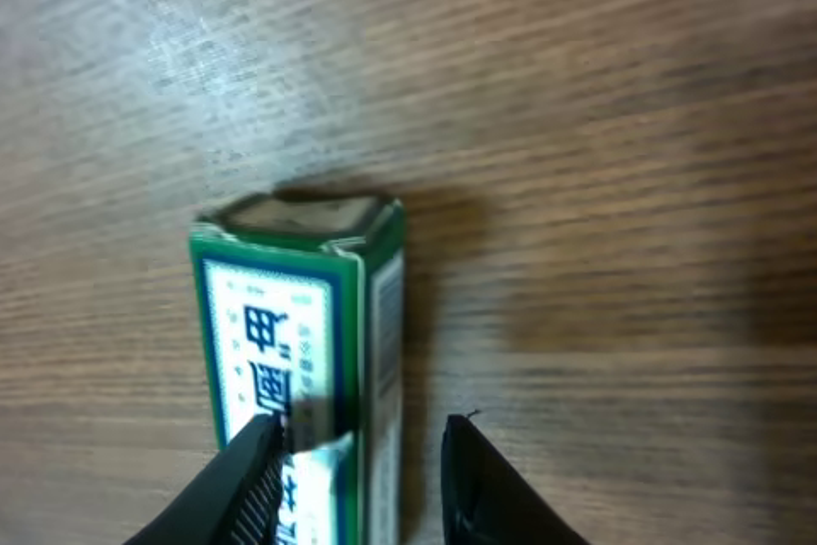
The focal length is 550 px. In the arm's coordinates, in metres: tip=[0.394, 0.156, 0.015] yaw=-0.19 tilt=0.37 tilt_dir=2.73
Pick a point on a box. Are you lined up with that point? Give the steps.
Box: pixel (295, 256)
Where the gripper would land: (359, 439)
Offset right in the picture ≈ -0.010 m
Offset up in the picture ≈ 0.033 m
Picture right, in the arm's axes = (cos(yaw), sin(yaw)) = (cos(-0.19), sin(-0.19)) = (0.982, -0.189)
Picture up, in the arm's axes = (-sin(yaw), cos(yaw)) = (0.189, 0.982)
Move = offset right × picture right + offset up × picture up = -0.010 × (0.982, -0.189) + 0.033 × (0.189, 0.982) = (-0.004, 0.034) m
Target = tip + move = (0.394, 0.156) + (-0.004, 0.034) = (0.390, 0.190) m
Length of the move = √((-0.004)² + 0.034²) = 0.034 m
Lined up (within 0.02 m)? 0.034 ≥ 0.02, so no
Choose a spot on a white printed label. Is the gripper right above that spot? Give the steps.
White printed label: pixel (269, 305)
Where the gripper would land: (359, 439)
Offset right in the picture ≈ -0.015 m
Offset up in the picture ≈ 0.024 m
Picture right, in the arm's axes = (cos(yaw), sin(yaw)) = (cos(-0.19), sin(-0.19)) = (0.982, -0.189)
Picture up, in the arm's axes = (-sin(yaw), cos(yaw)) = (0.189, 0.982)
Move = offset right × picture right + offset up × picture up = -0.015 × (0.982, -0.189) + 0.024 × (0.189, 0.982) = (-0.010, 0.026) m
Target = tip + move = (0.394, 0.156) + (-0.010, 0.026) = (0.384, 0.182) m
Length of the move = √((-0.010)² + 0.026²) = 0.028 m
Lined up (within 0.02 m)? 0.028 ≥ 0.02, so no
